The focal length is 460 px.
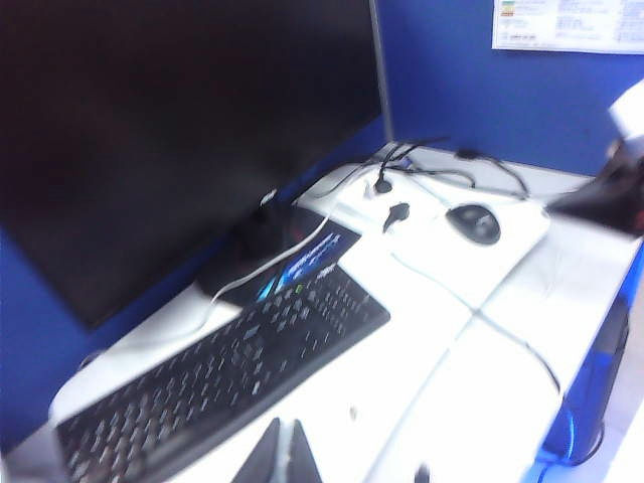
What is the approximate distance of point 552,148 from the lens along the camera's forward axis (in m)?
0.900

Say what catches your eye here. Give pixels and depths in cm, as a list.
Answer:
- keyboard (221,371): 60.6 cm
- mouse (473,223): 72.9 cm

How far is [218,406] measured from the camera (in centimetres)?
57.1

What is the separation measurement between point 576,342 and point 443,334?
172mm

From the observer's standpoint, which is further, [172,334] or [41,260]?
[172,334]

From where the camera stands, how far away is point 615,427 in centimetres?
122.9

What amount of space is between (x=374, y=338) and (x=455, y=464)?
186mm

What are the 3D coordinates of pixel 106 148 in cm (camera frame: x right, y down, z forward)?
(-24.7, -10.4, 50.6)

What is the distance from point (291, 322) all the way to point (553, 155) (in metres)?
0.629

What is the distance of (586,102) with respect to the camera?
0.812m

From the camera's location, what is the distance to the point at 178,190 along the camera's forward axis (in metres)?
0.586

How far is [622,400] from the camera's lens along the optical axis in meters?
1.268

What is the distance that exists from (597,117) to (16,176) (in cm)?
87.8

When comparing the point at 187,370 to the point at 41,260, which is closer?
the point at 41,260

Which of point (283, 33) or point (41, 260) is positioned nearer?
point (41, 260)

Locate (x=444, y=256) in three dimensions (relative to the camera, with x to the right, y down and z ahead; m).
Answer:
(0.182, 0.021, 0.730)

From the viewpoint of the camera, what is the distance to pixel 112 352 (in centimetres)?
71.1

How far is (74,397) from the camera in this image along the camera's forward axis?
655 mm
